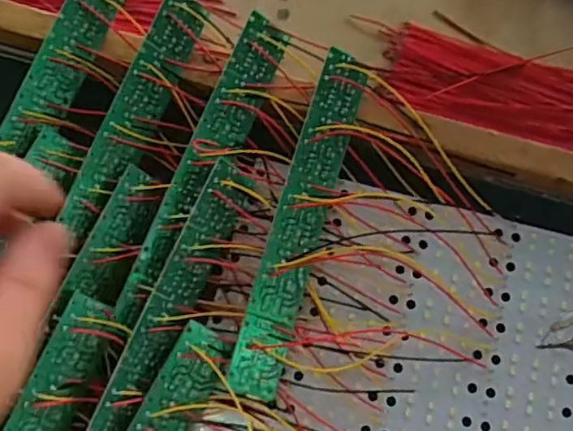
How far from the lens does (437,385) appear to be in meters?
0.29

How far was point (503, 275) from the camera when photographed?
0.31 metres

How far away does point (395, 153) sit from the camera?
0.30 meters

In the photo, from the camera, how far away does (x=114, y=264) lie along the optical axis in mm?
302

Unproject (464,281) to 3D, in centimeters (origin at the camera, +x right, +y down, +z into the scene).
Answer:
(9.0, 3.3, 30.6)

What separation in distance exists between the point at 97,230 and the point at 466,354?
0.19 meters

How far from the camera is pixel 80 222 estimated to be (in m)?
0.30

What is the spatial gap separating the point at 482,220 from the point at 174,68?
0.582ft

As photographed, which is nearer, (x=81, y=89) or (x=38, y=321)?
(x=38, y=321)

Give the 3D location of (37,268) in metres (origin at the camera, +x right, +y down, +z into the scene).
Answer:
(-0.092, 0.020, 0.225)

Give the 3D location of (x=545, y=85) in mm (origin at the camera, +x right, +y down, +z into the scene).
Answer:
(140, -70, 329)

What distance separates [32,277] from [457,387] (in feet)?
0.66

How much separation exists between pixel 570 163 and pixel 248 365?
192mm

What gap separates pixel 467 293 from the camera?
0.31m

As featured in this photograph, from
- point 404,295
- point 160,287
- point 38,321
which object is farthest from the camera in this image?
point 404,295

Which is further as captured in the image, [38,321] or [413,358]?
[413,358]

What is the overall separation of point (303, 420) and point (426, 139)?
0.15 m

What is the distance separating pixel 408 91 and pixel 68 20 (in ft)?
0.59

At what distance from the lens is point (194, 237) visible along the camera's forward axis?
286 millimetres

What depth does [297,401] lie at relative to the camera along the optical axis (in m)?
0.29

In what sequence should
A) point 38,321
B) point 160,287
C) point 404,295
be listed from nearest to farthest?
point 38,321
point 160,287
point 404,295

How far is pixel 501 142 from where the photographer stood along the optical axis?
1.032 feet

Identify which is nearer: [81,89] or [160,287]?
[160,287]
